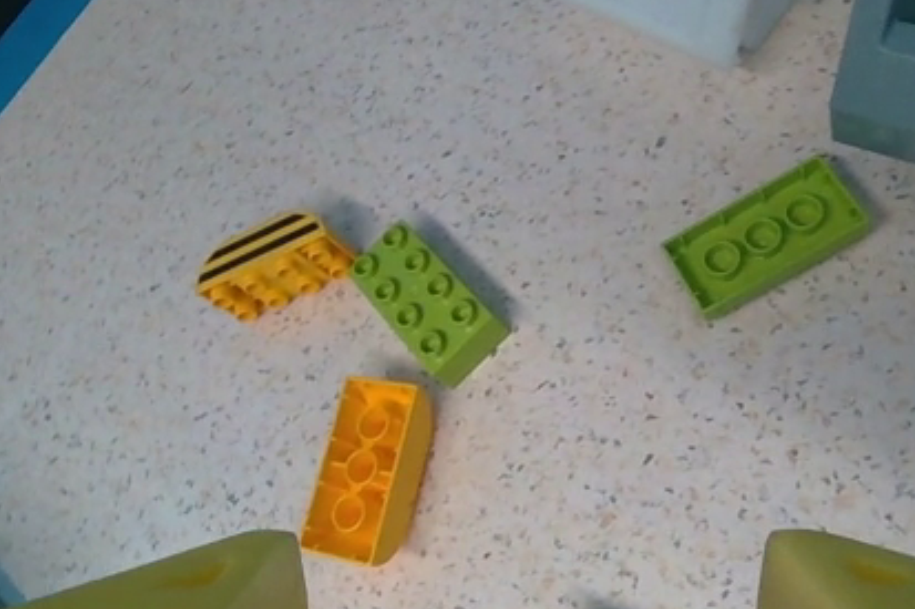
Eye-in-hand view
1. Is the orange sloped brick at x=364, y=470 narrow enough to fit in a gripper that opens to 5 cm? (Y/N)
Y
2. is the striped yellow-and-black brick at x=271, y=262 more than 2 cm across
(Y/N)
Y
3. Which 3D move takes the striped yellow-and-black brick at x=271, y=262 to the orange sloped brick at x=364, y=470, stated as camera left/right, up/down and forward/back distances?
4.4 cm right, 7.5 cm down, 3.8 cm back
